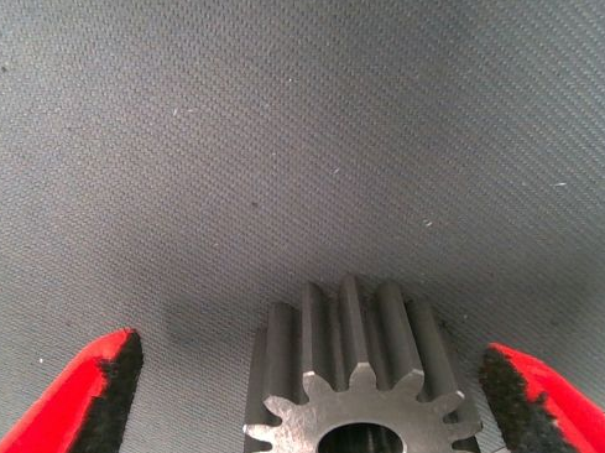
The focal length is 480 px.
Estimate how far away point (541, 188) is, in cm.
8.3
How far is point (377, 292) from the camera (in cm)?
9.4
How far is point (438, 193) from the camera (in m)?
0.085
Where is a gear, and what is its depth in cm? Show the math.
Pixel: (363, 418)
Edges: (250, 385), (475, 412)
Span in the image = sqrt((475 - 250)^2 + (412 - 385)^2) = 227 px
True span ≈ 3.8 cm
Depth = focal length * true span / span in the image = 480 * 3.8 / 227 = 8.0 cm
